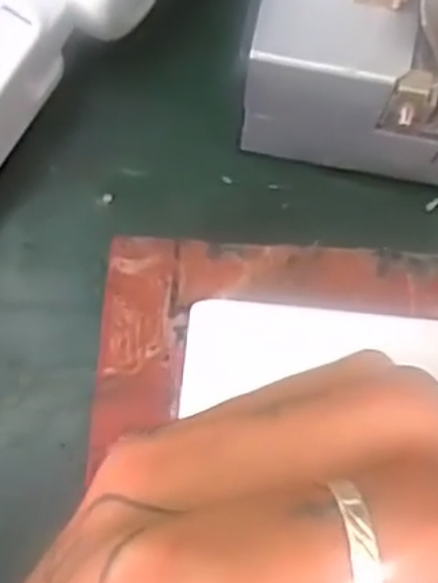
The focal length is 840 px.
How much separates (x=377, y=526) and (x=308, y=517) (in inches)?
0.43

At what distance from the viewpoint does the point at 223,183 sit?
1.090ft

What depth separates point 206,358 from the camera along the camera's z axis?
10.41 inches

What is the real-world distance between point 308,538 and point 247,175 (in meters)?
0.22

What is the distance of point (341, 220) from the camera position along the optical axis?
0.33 m

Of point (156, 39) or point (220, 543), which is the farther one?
point (156, 39)

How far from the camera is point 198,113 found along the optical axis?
336mm

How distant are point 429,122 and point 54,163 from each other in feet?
0.47

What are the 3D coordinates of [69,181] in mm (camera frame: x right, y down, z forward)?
(-59, -43, 330)

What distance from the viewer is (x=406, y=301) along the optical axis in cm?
28.2

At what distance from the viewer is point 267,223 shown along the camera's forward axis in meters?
0.33

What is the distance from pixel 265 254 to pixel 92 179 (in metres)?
0.08

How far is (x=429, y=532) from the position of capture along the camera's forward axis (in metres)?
0.14

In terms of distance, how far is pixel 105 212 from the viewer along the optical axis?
328mm

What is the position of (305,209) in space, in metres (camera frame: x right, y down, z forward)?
(0.034, -0.032, 0.331)

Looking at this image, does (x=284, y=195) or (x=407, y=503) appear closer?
(x=407, y=503)

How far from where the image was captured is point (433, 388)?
15.7 centimetres

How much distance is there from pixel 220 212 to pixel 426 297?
0.09 meters

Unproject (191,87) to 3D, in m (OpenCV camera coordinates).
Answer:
(-0.011, -0.081, 0.338)

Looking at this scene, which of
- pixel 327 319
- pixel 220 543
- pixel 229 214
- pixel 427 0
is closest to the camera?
pixel 220 543

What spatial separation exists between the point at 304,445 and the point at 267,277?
0.14 meters

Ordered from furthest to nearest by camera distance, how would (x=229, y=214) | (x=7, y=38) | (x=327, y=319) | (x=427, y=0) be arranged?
(x=229, y=214) → (x=7, y=38) → (x=327, y=319) → (x=427, y=0)
